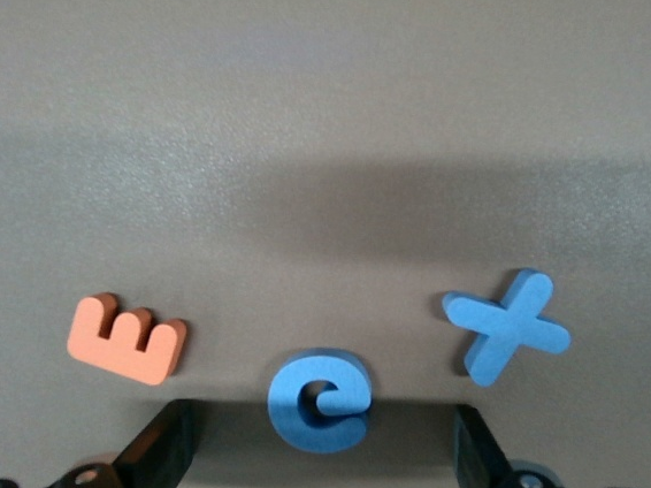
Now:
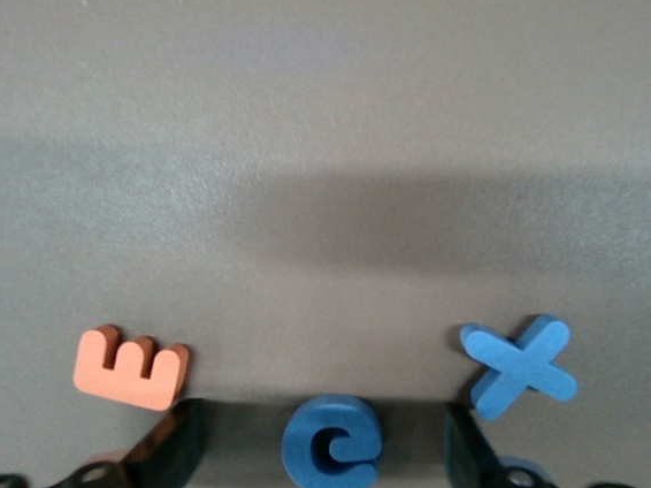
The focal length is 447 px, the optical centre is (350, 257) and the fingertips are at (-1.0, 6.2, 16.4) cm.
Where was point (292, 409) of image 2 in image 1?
[280, 366]
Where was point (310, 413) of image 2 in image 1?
[296, 365]
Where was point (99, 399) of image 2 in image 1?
[93, 369]
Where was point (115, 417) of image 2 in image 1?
[109, 395]
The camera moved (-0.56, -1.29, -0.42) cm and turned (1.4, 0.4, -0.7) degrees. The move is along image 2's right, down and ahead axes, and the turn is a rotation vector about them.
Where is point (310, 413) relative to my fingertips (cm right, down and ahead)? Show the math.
Same point in image 1: (296, 365)
Lens distortion: small
With the camera's turn undone = (296, 365) rotated by (-1.4, -0.4, 0.7) degrees = (291, 376)
Disparity in y = 376 - 413 = -37 px
Pixels from centre = 376 - 257 = 119 px
Depth = (focal length * move down - pixels from centre * move ahead) / disparity = (447 * (-1.29) - 119 * (-0.42)) / (-37) = (-576.63 - (-49.98)) / (-37) = -526.65 / (-37) = 14.2 cm
Right of the camera = (x - centre x) * depth / focal length = (310 - 350) * 14.2 / 447 = -1.3 cm
Down from the camera = (y - centre y) * depth / focal length = (413 - 257) * 14.2 / 447 = 5.0 cm
Offset = (right, down, depth) - fingertips = (-1.3, 5.0, 14.2) - (-1.0, 6.2, 16.4) = (-0.3, -1.2, -2.2) cm
Between the fingers? maybe
